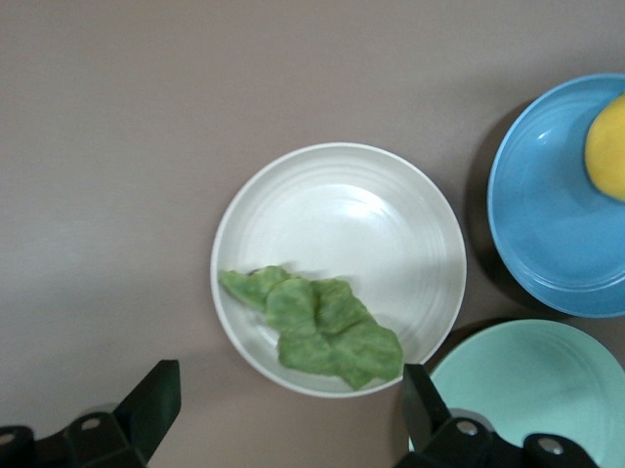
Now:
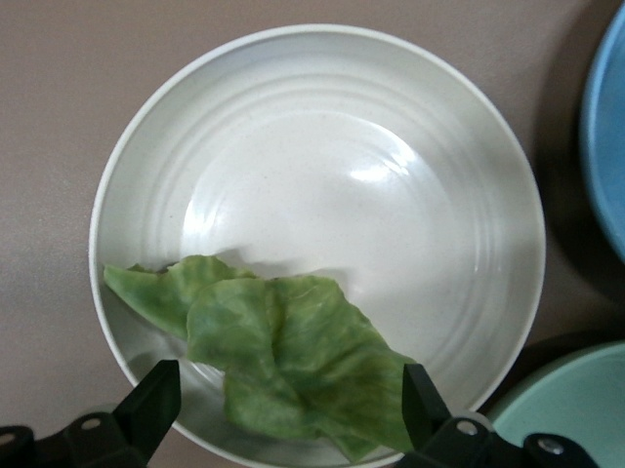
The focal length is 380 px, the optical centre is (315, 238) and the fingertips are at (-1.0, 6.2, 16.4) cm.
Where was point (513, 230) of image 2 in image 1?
[449, 255]
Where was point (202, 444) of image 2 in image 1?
[270, 374]
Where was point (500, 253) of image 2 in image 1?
[443, 268]
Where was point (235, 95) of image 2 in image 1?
[293, 175]
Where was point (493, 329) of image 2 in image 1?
[439, 313]
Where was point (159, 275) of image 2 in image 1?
[248, 276]
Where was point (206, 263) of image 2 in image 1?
[276, 270]
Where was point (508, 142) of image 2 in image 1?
[445, 206]
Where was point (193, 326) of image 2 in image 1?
[270, 305]
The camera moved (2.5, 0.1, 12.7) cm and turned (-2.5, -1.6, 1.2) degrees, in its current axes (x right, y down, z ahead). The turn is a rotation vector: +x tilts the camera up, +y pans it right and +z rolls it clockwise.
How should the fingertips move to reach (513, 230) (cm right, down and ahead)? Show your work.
Match in image 1: (449, 255)
Lens distortion: small
Without the rotation = (449, 255) rotated by (2.5, 1.6, -1.2) degrees = (461, 236)
Parallax in x = 461 - 513 = -52 px
Pixels from centre = 461 - 315 = 146 px
Depth = (focal length * move right - pixels from centre * move ahead) / parallax = (380 * 2.5 - 146 * 12.7) / (-52) = (950 - 1854.2) / (-52) = -904.2 / (-52) = 17.4 cm
Right of the camera = (x - centre x) * depth / focal length = (513 - 315) * 17.4 / 380 = 9.1 cm
Down from the camera = (y - centre y) * depth / focal length = (230 - 238) * 17.4 / 380 = -0.4 cm
Offset = (right, down, depth) - fingertips = (9.1, -0.4, 17.4) - (-1.0, 6.2, 16.4) = (10.1, -6.6, 1.0) cm
If I closed now, would that point be between the fingertips? no
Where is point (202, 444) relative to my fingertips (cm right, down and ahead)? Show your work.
Match in image 1: (270, 374)
Lens distortion: small
Without the rotation = (270, 374) rotated by (2.5, 1.6, -1.2) degrees = (284, 356)
Parallax in y = 356 - 444 = -88 px
Pixels from centre = 356 - 238 = 118 px
Depth = (focal length * move down - pixels from centre * move ahead) / parallax = (380 * 0.1 - 118 * 12.7) / (-88) = (38 - 1498.6) / (-88) = -1460.6 / (-88) = 16.6 cm
Right of the camera = (x - centre x) * depth / focal length = (202 - 315) * 16.6 / 380 = -4.9 cm
Down from the camera = (y - centre y) * depth / focal length = (444 - 238) * 16.6 / 380 = 9.0 cm
Offset = (right, down, depth) - fingertips = (-4.9, 9.0, 16.6) - (-1.0, 6.2, 16.4) = (-3.9, 2.8, 0.2) cm
If I closed now, would that point be between the fingertips? no
